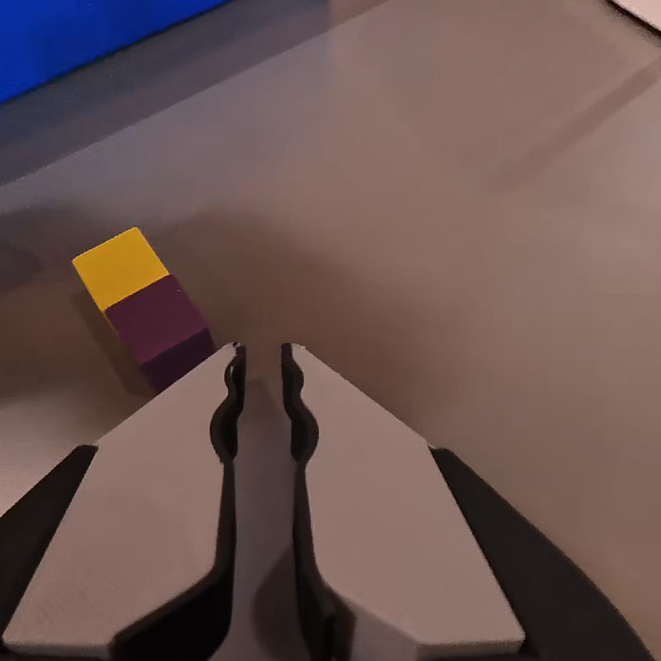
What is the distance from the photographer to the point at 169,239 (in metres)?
0.210

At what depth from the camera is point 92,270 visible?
170 mm

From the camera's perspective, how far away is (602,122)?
247mm

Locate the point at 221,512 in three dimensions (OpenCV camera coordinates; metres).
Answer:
(-0.018, 0.029, 0.077)

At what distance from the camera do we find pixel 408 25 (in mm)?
281

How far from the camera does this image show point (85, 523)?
0.072 metres

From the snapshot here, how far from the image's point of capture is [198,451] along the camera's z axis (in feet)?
0.293

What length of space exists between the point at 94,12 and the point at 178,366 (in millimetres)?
185

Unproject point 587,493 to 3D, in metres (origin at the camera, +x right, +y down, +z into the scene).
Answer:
(0.075, 0.051, 0.162)

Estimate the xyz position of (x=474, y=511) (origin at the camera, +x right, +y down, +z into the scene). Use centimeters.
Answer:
(2.2, 2.9, 8.3)

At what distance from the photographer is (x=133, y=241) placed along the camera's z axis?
17.7 centimetres

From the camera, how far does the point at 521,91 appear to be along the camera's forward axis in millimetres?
257

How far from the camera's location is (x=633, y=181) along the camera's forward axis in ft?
0.752
